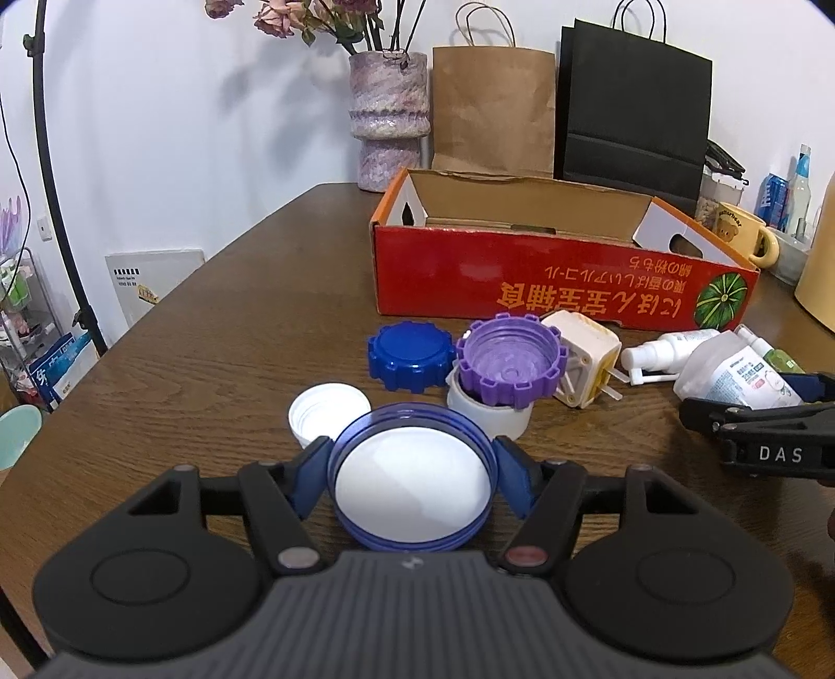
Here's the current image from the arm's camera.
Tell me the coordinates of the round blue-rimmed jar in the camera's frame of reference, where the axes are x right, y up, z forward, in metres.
(0.006, -0.027, 0.158)

